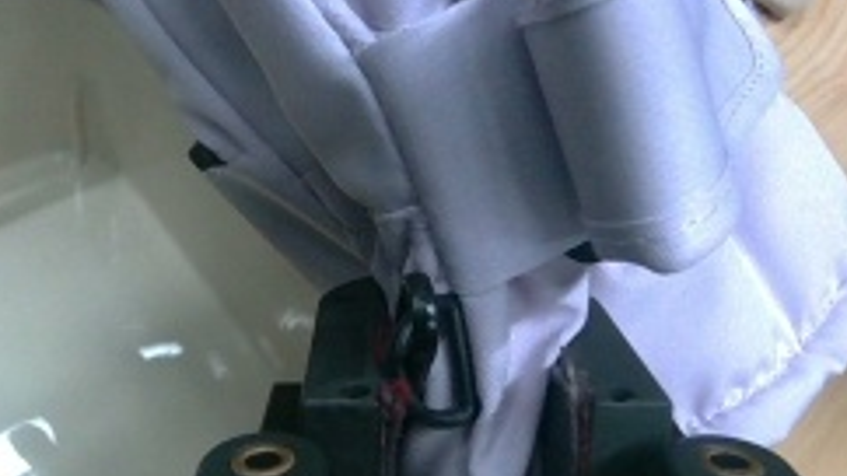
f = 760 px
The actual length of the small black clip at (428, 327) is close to 1.7 centimetres.
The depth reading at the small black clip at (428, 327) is 8.2 centimetres.
